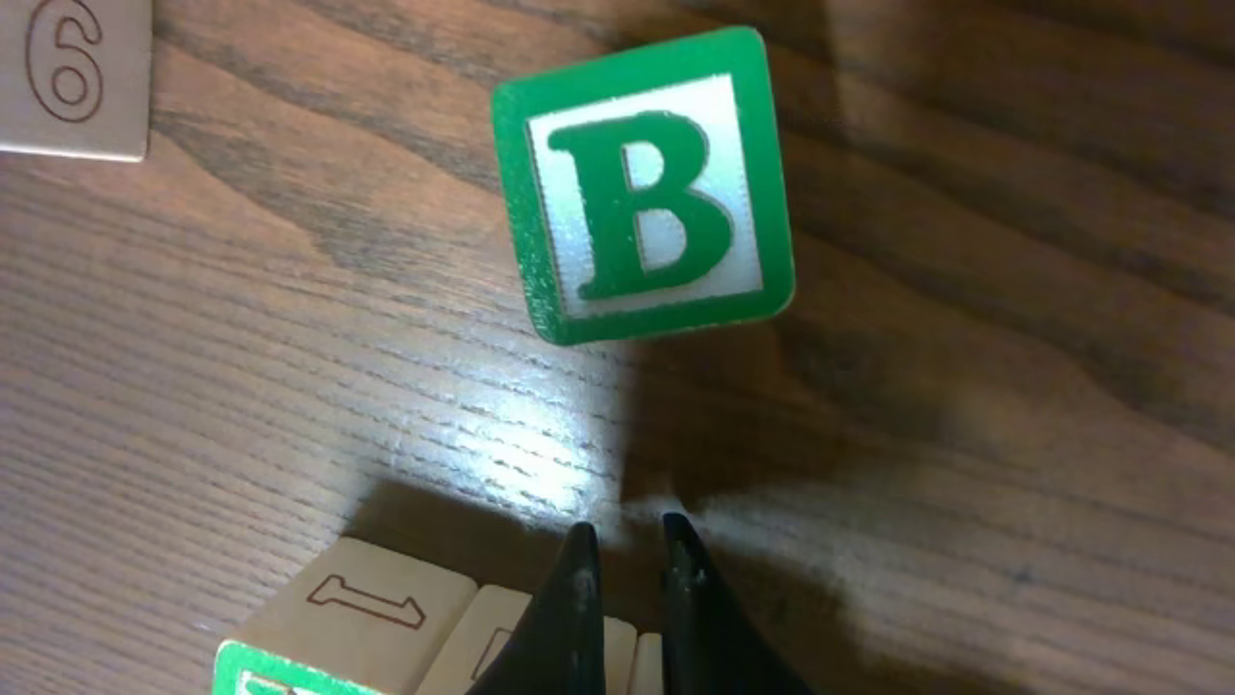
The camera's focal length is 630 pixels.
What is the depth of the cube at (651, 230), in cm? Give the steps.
Real size: about 3.0 cm
Edges: (623, 53), (667, 330)
Size in the image = sqrt((667 - 623)^2 + (330 - 53)^2) = 280 px
Depth = focal length * real size / size in the image = 630 * 3.0 / 280 = 6.8 cm
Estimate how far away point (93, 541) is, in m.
0.13
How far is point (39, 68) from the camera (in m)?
0.09
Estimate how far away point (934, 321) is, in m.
0.09
